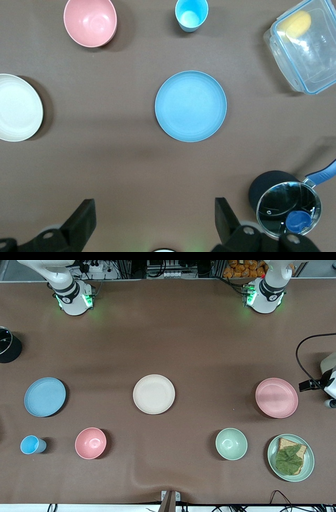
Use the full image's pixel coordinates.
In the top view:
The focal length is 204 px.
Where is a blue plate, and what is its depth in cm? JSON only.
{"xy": [190, 105], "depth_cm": 58.7}
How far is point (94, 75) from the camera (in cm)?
58.6
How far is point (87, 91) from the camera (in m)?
0.60
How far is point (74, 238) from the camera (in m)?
0.12
